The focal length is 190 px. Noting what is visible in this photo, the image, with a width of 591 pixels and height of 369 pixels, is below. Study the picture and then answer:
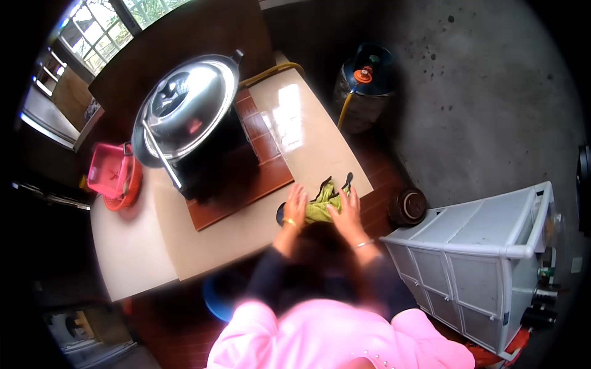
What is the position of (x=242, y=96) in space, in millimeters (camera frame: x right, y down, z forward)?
(-257, -384, 692)

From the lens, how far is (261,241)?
0.605 metres

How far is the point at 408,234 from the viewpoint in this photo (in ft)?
3.026

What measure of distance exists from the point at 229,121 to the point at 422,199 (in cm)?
107.7

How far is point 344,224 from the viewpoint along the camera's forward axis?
0.453 metres

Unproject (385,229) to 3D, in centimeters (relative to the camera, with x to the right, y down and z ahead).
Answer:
(56.7, 28.4, 121.0)

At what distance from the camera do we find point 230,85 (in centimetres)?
44.8

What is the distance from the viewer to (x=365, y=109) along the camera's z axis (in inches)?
36.61

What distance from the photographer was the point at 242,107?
685 millimetres

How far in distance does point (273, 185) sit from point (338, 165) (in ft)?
0.758

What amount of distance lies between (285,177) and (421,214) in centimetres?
86.1

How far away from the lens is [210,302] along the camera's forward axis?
821mm

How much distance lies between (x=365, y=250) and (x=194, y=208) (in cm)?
57.3

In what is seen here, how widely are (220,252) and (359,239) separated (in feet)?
1.563

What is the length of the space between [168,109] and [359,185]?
2.026 feet

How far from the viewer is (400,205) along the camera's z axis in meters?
1.010

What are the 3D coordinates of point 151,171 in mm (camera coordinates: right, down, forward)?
(-641, -73, 603)

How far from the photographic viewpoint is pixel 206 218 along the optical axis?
595mm
